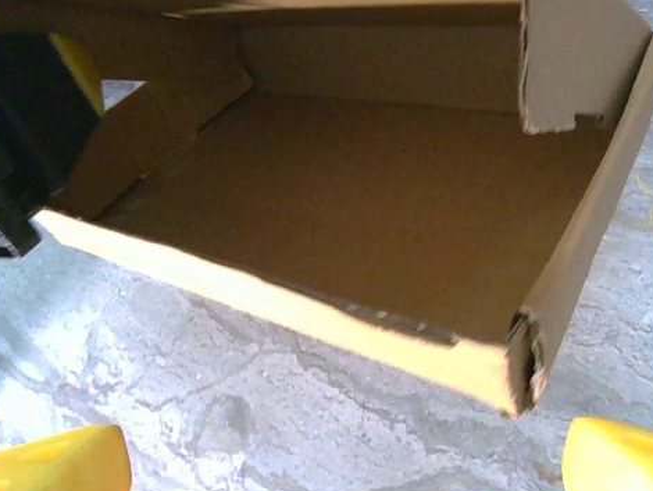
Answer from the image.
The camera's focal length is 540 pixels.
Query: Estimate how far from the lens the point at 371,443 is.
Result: around 24.7 cm
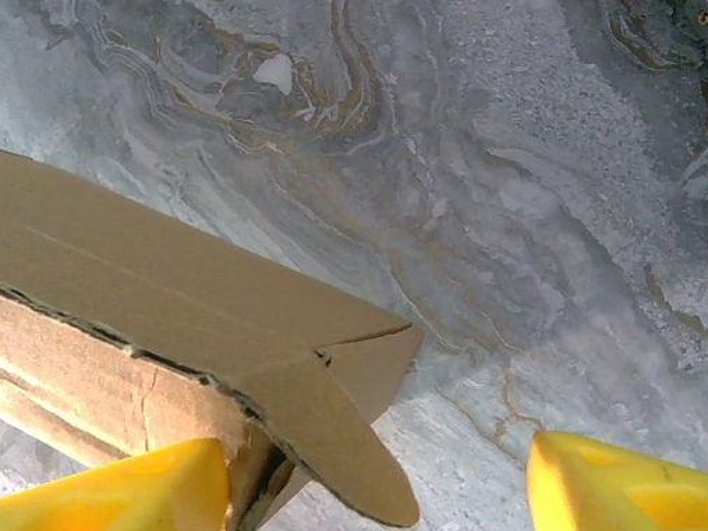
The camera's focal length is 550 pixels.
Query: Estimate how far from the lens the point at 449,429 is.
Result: around 22.6 cm
